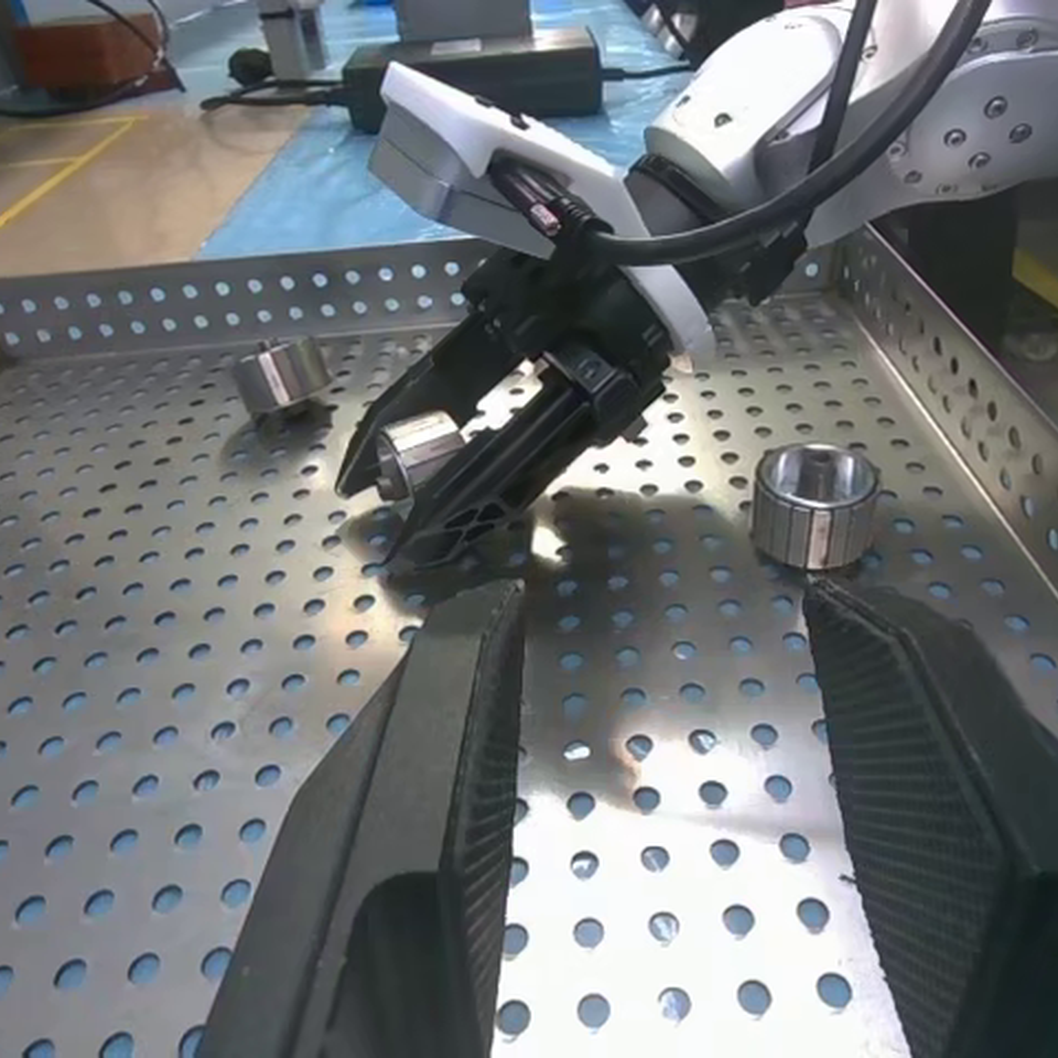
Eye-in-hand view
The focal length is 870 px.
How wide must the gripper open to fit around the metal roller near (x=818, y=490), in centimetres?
3
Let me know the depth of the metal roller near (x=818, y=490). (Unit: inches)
10
